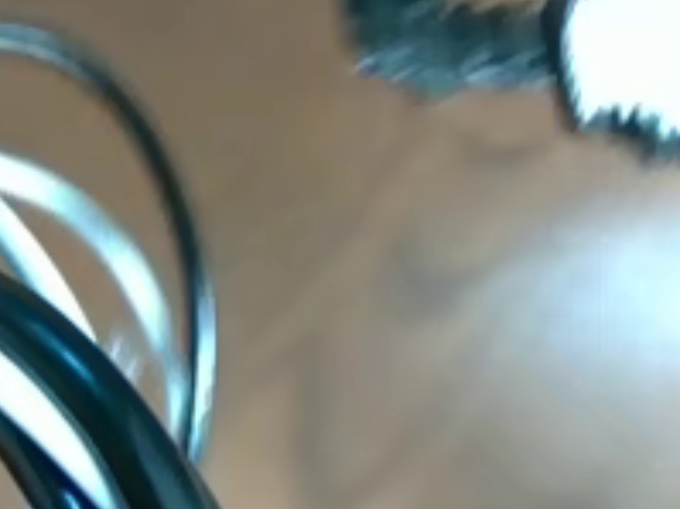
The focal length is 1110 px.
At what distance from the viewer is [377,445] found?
385 millimetres

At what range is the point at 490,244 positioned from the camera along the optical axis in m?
0.46

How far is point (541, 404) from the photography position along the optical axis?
0.45m

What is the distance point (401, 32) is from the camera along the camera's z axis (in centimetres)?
17.7

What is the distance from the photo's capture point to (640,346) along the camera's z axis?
0.50 meters

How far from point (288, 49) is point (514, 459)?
0.18 metres

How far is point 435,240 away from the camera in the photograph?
17.20 inches

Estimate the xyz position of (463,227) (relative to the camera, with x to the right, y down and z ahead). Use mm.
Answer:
(47, -10, 449)

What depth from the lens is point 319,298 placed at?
0.39 m

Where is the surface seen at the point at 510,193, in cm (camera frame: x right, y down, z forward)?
(7.0, -2.5, 47.5)

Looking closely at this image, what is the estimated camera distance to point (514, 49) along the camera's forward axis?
18.1 centimetres

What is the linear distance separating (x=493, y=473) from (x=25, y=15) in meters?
0.23

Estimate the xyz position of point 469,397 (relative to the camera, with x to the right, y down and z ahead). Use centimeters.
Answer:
(4.7, 5.4, 42.3)

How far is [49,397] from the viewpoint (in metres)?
0.08
